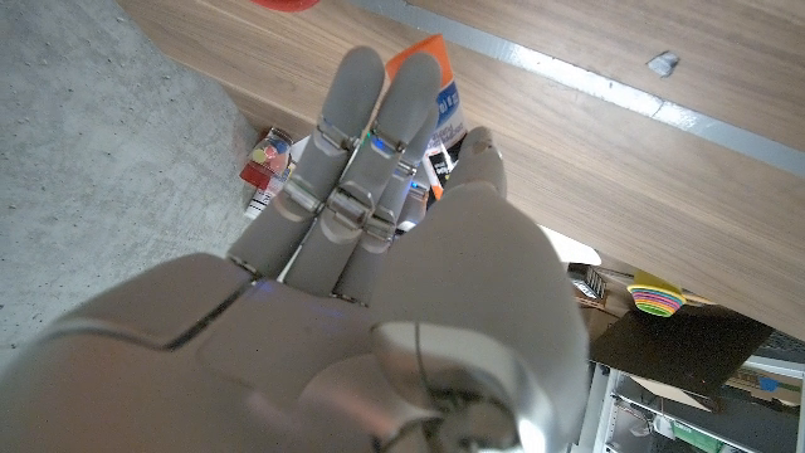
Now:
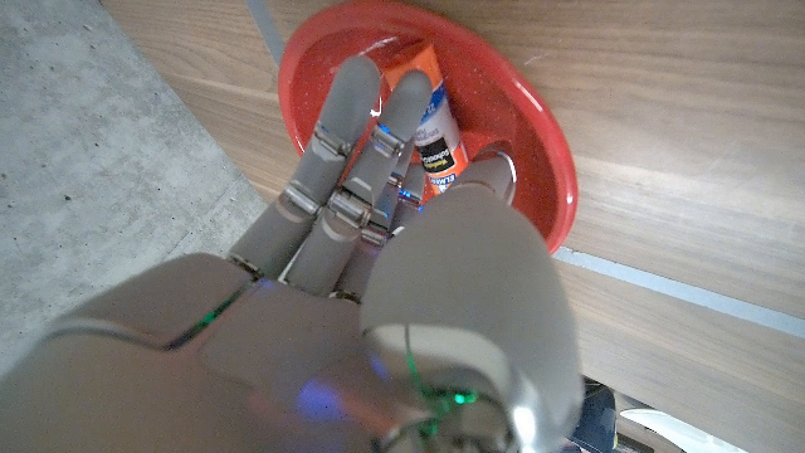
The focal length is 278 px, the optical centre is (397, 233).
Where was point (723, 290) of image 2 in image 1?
[503, 32]
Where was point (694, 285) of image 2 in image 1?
[487, 31]
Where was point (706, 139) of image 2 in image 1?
out of view
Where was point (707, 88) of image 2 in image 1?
out of view
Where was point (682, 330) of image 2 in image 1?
[489, 96]
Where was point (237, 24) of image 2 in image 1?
out of view
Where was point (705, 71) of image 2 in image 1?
out of view
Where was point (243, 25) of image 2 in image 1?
out of view
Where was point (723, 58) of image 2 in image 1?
out of view
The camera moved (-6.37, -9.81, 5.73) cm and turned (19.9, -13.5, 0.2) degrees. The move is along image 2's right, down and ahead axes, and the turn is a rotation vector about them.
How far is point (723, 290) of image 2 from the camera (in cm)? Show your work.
In image 1: (503, 32)
Lens distortion: small, but non-square pixels can throw off triangulation
Depth: about 17.0 cm
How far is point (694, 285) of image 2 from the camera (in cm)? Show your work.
In image 1: (487, 31)
Lens distortion: small, but non-square pixels can throw off triangulation
Depth: about 17.7 cm
